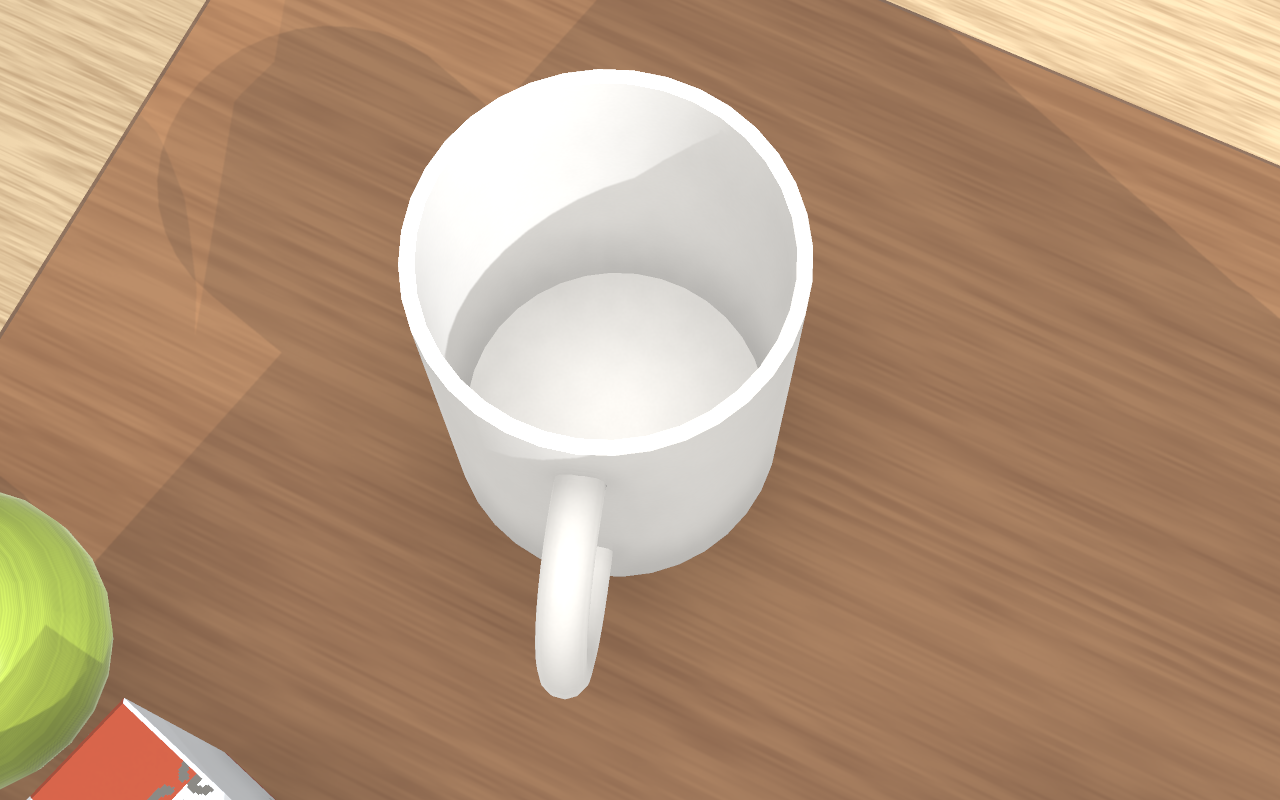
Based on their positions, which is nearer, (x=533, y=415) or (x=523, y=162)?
(x=523, y=162)

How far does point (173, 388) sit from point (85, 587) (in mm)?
69

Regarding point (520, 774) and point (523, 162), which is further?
point (520, 774)

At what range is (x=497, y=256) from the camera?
16.28 inches

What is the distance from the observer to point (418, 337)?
0.34 meters

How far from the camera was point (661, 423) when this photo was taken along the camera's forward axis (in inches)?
17.39

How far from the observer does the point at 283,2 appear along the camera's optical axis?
1.577 feet

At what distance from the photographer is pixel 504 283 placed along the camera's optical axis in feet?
1.41

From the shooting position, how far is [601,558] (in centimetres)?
40.7

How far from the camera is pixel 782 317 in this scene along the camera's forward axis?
38.6 centimetres

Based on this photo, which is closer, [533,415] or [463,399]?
[463,399]

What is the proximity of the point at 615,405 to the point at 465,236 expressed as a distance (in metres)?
0.07

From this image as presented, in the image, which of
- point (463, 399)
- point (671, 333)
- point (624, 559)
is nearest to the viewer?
point (463, 399)

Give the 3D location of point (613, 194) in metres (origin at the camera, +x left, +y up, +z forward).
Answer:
(0.006, 0.045, 0.408)

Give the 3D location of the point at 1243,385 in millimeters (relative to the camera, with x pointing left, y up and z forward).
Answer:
(-145, 3, 448)

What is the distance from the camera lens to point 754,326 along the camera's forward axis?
1.410 feet

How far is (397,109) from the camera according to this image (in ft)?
1.55

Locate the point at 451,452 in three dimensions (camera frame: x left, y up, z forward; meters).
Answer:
(0.045, -0.012, 0.444)

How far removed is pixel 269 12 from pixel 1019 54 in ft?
2.47

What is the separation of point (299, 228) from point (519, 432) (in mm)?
147

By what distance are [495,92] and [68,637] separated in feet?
0.57

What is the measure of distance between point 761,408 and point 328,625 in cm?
13.3

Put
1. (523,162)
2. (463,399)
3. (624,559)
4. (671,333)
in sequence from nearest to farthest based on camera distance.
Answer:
1. (463,399)
2. (523,162)
3. (624,559)
4. (671,333)
